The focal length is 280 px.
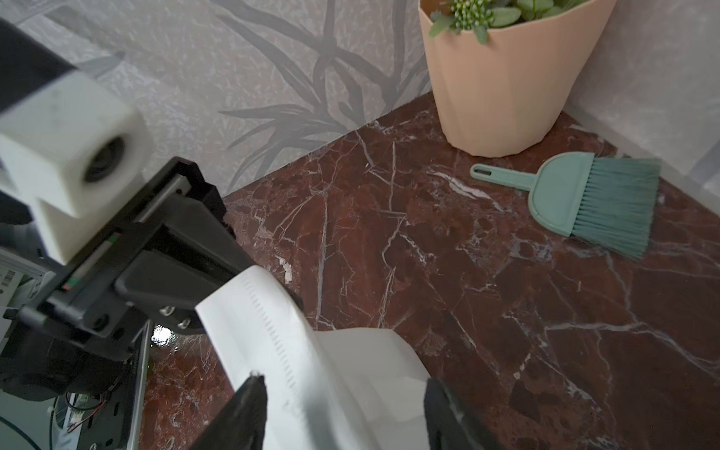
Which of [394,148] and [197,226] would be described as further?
[394,148]

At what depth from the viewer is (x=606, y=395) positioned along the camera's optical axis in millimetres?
264

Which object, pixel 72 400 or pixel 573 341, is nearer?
pixel 573 341

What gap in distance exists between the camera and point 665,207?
335 millimetres

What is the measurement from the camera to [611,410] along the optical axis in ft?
0.848

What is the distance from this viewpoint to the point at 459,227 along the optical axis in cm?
38.6

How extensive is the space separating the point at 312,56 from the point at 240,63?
0.405 ft

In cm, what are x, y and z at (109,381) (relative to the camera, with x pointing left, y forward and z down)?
(34.4, 37.1, 20.0)

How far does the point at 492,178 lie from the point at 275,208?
0.346 metres

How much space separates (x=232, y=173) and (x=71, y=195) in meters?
0.562

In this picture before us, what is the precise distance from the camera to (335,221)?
1.463 ft

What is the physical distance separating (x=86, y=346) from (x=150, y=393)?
33.0 centimetres

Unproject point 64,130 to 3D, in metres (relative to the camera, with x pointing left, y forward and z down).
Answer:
(0.083, 0.076, -0.025)

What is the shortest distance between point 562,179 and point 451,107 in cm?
16.4

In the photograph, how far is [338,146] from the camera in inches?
21.18

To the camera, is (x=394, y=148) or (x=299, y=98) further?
(x=299, y=98)

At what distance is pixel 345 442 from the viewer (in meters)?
0.104

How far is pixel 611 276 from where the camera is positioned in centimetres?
31.2

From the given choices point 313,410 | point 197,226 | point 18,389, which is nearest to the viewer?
point 313,410

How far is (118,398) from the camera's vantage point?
37.0cm

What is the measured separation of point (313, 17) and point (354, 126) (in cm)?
20.8

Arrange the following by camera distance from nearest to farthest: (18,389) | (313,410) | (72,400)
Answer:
1. (313,410)
2. (18,389)
3. (72,400)

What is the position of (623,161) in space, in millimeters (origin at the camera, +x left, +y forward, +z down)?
(-318, 364, -72)
